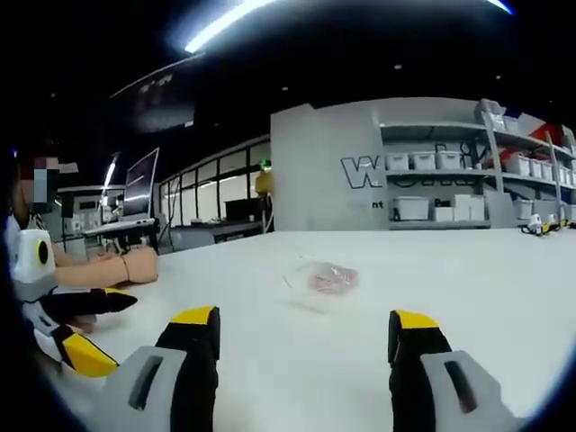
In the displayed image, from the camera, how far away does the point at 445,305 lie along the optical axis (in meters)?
0.177

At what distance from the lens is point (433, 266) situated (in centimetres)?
32.6

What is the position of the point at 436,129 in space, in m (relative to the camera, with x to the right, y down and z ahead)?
(1.705, -1.175, 1.681)

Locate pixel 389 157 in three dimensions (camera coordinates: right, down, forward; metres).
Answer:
(1.068, -0.787, 1.965)

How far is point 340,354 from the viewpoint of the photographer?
0.139 m

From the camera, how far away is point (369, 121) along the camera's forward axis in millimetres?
2397

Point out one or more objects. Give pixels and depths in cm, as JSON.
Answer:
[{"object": "resealable bag", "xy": [326, 279], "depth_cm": 29.4}]

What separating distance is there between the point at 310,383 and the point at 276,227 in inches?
112.55

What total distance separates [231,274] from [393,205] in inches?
89.81

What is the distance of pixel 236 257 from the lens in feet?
1.741

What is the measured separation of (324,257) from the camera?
50.1cm

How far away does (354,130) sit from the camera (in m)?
2.502

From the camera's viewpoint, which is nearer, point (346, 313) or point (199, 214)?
point (346, 313)

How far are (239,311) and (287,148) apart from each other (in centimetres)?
289.9

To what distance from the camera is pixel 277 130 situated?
111.95 inches

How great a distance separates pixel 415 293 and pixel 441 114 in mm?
3152

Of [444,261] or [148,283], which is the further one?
[444,261]

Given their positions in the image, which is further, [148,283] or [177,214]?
[177,214]
